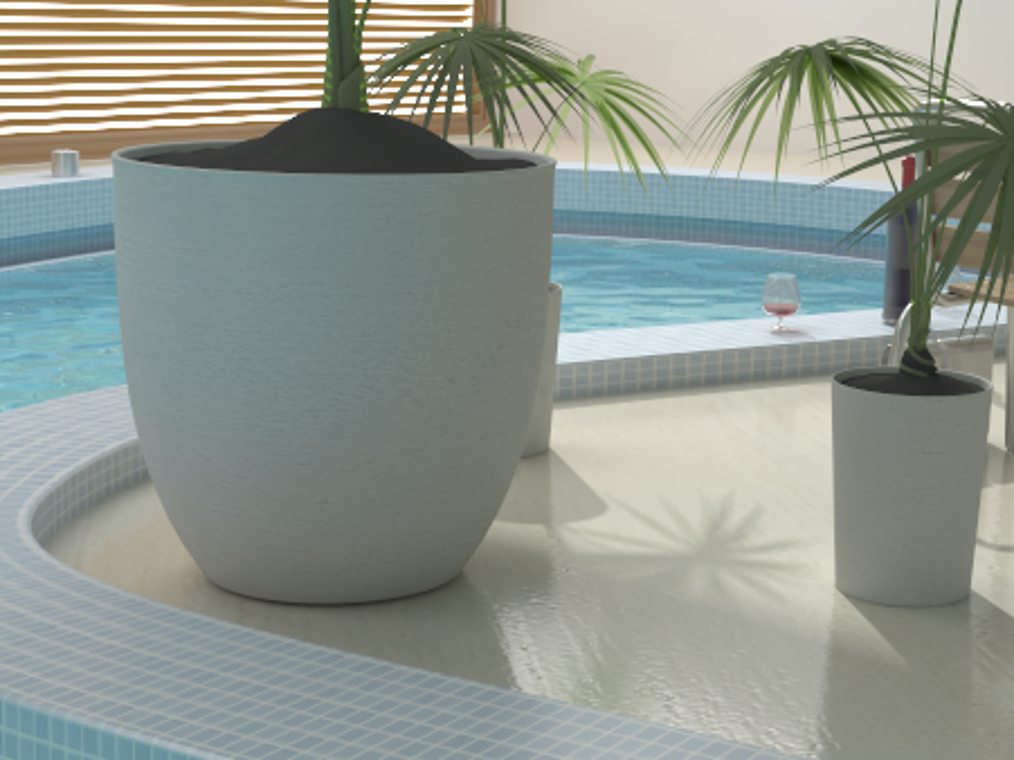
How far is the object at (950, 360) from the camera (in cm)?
409.0
